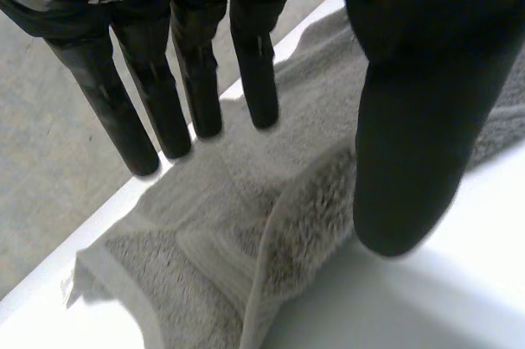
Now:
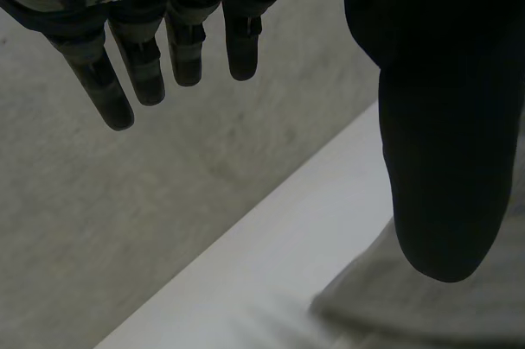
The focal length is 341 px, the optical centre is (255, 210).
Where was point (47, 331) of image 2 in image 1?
[19, 220]
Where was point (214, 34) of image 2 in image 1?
out of view
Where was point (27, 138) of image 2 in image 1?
out of view
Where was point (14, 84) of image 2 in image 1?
out of view
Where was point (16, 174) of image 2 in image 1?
out of view
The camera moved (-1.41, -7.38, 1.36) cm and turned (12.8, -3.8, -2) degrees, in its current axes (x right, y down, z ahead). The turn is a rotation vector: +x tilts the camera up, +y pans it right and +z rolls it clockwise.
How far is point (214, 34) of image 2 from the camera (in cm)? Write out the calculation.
In image 1: out of view, so can't triangulate
Estimated depth ≈ 68.5 cm
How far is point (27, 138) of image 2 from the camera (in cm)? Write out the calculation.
In image 1: out of view, so can't triangulate
Estimated depth ≈ 56.2 cm
